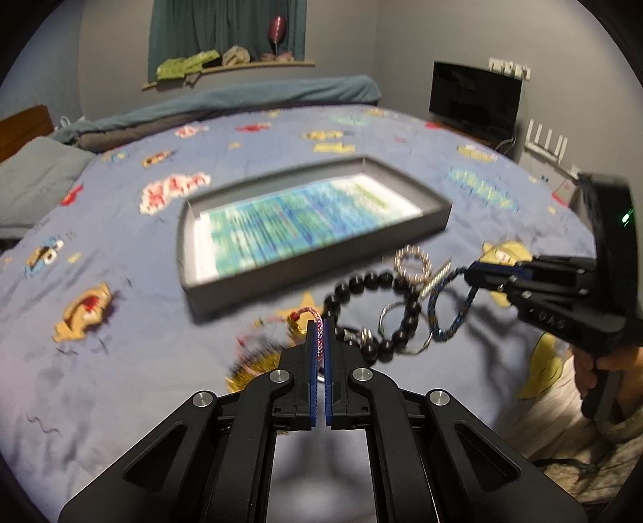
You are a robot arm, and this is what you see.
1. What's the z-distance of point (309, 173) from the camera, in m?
0.362m
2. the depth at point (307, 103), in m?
1.073m
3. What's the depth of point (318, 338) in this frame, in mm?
99mm
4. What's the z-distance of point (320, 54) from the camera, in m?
1.780m
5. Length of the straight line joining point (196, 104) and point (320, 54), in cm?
169.8cm
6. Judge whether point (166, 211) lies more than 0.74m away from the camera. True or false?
false
